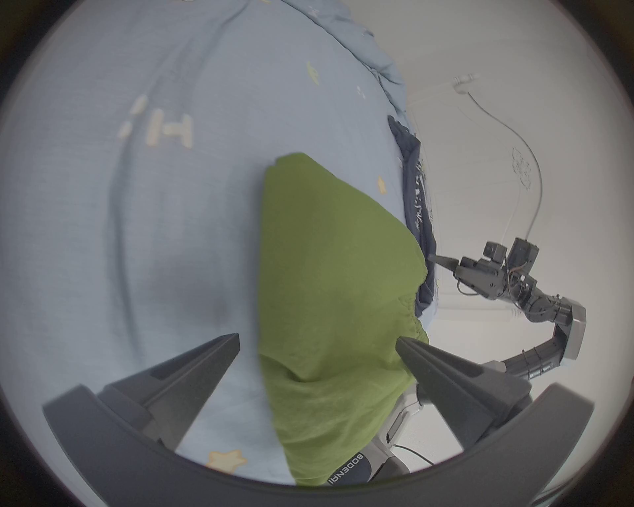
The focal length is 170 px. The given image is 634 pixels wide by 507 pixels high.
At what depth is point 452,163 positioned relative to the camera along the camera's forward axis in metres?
0.694

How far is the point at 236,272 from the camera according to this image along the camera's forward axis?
0.104 metres

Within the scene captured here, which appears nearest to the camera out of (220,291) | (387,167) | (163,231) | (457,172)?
(163,231)

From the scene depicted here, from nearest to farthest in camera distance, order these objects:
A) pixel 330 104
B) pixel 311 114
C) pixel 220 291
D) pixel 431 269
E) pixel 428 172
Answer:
1. pixel 220 291
2. pixel 311 114
3. pixel 330 104
4. pixel 431 269
5. pixel 428 172

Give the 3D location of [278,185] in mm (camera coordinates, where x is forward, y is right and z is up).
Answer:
(110, -26, 46)

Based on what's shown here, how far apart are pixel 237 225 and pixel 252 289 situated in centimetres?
4.4

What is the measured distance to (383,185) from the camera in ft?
1.017

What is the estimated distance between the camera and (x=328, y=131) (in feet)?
0.621

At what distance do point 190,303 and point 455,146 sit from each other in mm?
1184

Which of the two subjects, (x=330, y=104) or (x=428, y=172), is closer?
(x=330, y=104)

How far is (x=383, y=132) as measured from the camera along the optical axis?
0.369 m

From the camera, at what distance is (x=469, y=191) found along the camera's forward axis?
64.9cm

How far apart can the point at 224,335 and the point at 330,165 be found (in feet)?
0.631

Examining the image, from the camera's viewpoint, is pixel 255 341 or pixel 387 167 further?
pixel 387 167

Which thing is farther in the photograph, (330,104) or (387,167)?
(387,167)

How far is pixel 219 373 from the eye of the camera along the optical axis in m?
0.065

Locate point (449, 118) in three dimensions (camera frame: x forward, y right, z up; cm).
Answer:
(66.6, 76.9, 78.4)

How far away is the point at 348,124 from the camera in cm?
23.1

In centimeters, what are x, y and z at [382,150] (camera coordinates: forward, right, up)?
(33.8, 15.0, 23.4)

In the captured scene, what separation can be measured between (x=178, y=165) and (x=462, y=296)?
103.7 centimetres

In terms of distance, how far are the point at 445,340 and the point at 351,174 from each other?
0.970m

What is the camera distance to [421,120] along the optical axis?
0.792 m

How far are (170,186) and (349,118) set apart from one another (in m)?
0.284
